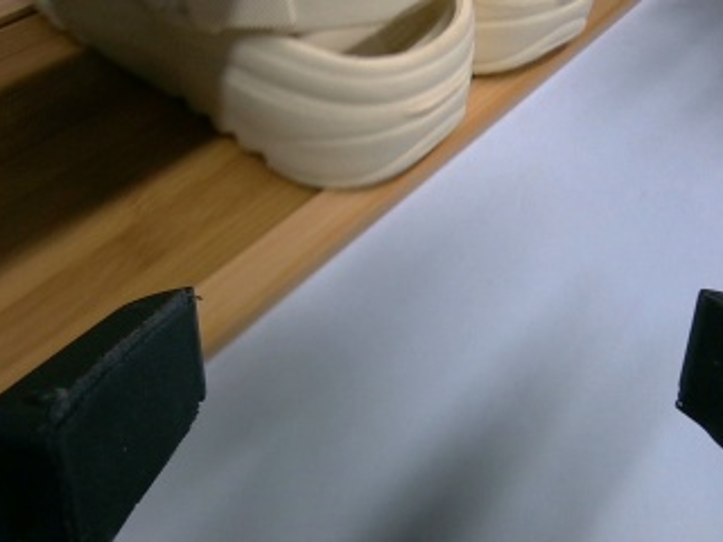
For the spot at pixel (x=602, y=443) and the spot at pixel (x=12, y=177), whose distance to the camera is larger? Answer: The spot at pixel (x=12, y=177).
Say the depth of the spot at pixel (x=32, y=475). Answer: 57 millimeters.
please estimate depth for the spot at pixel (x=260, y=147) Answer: 186 millimeters.
